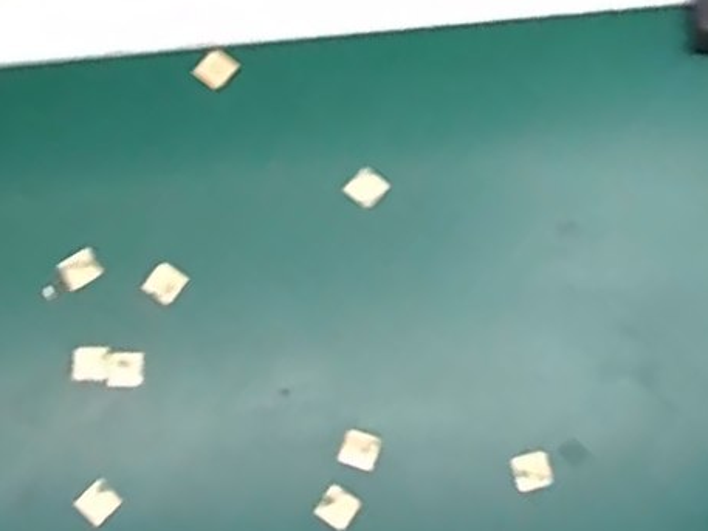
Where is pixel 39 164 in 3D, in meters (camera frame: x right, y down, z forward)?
(-0.156, -0.050, 0.482)

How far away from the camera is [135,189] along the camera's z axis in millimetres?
479

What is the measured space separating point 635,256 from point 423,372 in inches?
4.62

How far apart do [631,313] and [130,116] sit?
264mm

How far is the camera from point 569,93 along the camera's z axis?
48.9 cm

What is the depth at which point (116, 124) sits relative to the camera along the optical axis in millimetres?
487

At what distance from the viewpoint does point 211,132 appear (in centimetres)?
48.7

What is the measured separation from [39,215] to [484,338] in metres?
0.226

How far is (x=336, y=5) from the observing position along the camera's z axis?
50.5 centimetres

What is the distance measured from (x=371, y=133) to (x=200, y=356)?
13.7cm

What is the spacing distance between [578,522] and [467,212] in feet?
0.514

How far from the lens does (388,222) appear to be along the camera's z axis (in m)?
0.480

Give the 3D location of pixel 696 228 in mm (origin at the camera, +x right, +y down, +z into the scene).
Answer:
(167, -18, 480)

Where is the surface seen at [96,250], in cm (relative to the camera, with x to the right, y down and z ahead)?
(-12.5, -0.8, 47.3)

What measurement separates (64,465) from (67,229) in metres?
0.113

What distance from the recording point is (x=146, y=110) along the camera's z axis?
19.23 inches

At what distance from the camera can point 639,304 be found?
47.4 centimetres

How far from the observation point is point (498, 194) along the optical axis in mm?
481
